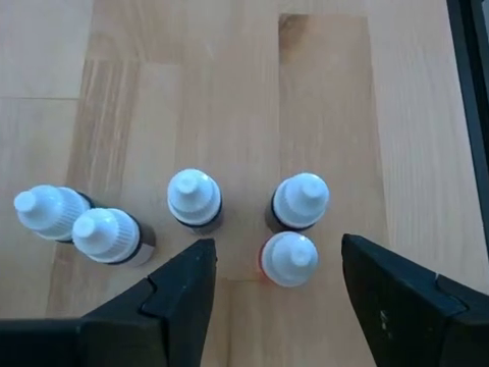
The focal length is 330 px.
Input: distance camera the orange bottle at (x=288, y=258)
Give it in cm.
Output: Approximately 9.7 cm.
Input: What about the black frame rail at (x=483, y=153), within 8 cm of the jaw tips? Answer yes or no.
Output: no
